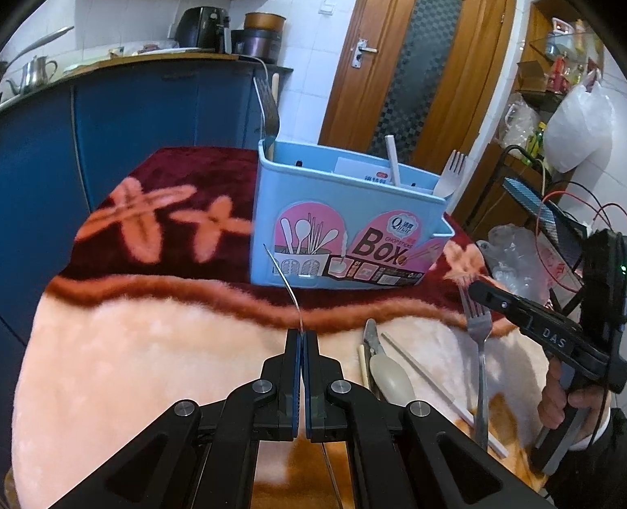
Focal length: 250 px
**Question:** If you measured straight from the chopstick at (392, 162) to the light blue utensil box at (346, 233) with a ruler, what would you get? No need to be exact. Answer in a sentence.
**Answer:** The 3D distance between the chopstick at (392, 162) and the light blue utensil box at (346, 233) comes to 9 cm.

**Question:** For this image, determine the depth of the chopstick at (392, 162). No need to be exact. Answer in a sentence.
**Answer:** The camera is separated from the chopstick at (392, 162) by 21 cm.

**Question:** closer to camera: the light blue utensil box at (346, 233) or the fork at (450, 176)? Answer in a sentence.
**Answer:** Of the light blue utensil box at (346, 233) and the fork at (450, 176), the one in front from the camera's view is the light blue utensil box.

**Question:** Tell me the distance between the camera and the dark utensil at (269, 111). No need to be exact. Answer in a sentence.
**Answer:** From the viewpoint of this photo, the dark utensil at (269, 111) is 16 cm away.

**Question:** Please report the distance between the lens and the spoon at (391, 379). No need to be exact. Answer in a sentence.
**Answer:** The distance between the lens and the spoon at (391, 379) is 15 cm.

